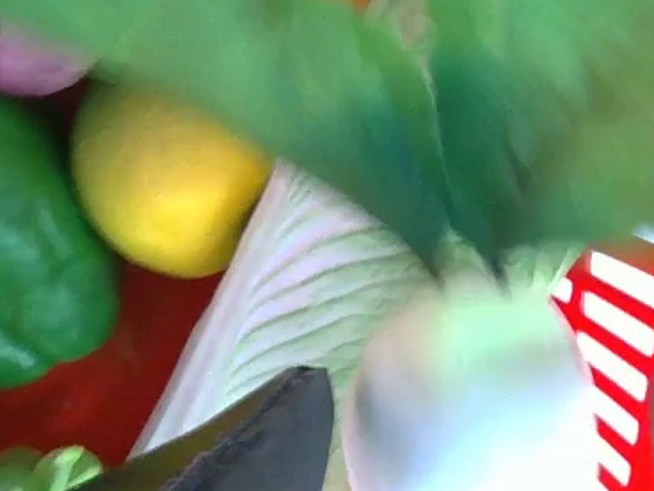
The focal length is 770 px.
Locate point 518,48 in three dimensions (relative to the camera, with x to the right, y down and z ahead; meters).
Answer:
(0.037, -0.038, 0.147)

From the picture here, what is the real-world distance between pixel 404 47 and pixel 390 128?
0.060ft

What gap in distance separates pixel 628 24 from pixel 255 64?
2.93 inches

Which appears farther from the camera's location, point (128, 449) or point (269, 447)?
point (128, 449)

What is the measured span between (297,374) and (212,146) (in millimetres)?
100

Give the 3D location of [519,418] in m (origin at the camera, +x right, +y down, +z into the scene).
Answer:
(0.039, 0.035, 0.151)

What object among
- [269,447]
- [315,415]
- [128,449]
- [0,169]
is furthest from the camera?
[128,449]

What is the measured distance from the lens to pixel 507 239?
150 millimetres

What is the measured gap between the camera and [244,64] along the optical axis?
0.161m

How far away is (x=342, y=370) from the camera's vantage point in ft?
0.643

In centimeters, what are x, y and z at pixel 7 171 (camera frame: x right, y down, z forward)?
(-8.0, -1.9, 22.3)

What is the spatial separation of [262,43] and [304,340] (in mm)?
74

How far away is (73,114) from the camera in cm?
23.8

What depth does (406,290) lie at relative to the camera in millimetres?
184

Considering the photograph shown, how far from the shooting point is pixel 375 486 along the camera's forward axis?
15.9 centimetres

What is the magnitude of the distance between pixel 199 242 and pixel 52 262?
0.040 m

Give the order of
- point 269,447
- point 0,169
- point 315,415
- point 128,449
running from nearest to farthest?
point 269,447
point 315,415
point 0,169
point 128,449

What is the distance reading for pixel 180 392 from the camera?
223mm

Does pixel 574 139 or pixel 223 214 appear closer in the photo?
pixel 574 139

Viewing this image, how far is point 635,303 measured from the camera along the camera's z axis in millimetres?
226

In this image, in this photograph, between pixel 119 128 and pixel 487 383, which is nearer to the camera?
pixel 487 383

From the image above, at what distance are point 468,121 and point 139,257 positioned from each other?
0.123 metres

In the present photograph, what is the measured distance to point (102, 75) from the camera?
0.232 meters
